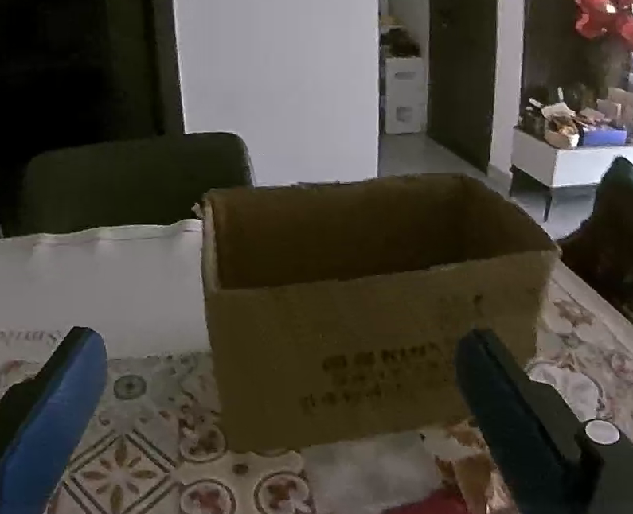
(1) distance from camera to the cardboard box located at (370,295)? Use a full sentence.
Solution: The z-distance from the camera to the cardboard box located at (370,295) is 0.283 metres.
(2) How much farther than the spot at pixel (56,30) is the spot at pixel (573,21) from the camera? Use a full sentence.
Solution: Along the optical axis, the spot at pixel (573,21) lies beyond the spot at pixel (56,30) by 0.941 metres.
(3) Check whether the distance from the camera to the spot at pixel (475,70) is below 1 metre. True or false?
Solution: false
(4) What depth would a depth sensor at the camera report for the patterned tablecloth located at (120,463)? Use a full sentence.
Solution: Judging by eye, the patterned tablecloth located at (120,463) is 0.329 metres from the camera.
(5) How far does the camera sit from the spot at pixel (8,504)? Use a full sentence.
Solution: Seen from the camera, the spot at pixel (8,504) lies at a depth of 0.064 metres.
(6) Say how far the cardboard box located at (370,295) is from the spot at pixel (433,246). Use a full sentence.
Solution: distance from the cardboard box located at (370,295) to the spot at pixel (433,246) is roughly 0.183 metres
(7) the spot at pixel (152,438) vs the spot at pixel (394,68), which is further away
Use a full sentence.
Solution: Of the spot at pixel (152,438) and the spot at pixel (394,68), the more remote from the camera is the spot at pixel (394,68).
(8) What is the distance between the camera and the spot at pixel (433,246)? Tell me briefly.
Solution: The spot at pixel (433,246) sits 0.446 metres from the camera.
